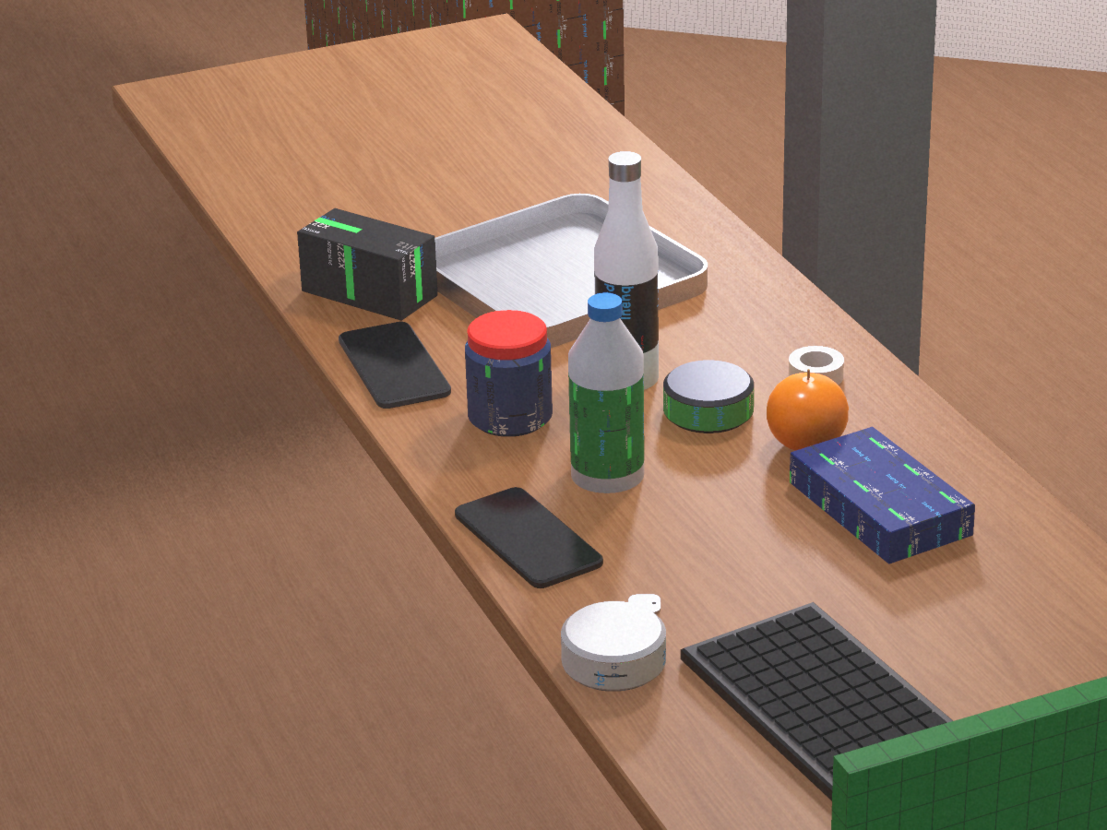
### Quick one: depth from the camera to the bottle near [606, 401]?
roughly 2.41 metres

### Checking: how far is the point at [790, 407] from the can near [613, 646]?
roughly 0.38 metres

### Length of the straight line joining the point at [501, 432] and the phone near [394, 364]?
roughly 0.17 metres

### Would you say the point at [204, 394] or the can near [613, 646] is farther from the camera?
the point at [204, 394]

